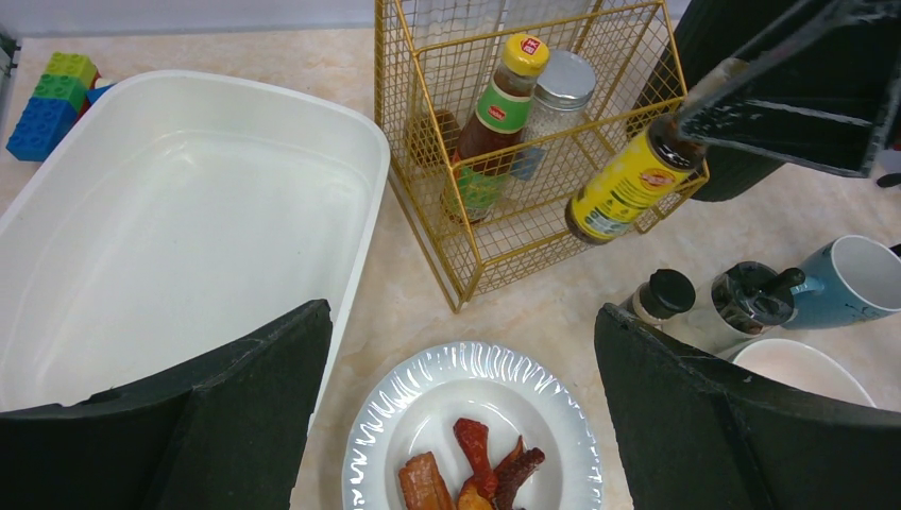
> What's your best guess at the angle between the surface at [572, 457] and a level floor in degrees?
14
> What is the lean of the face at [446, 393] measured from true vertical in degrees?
40
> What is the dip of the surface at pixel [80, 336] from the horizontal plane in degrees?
4
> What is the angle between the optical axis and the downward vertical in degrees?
29
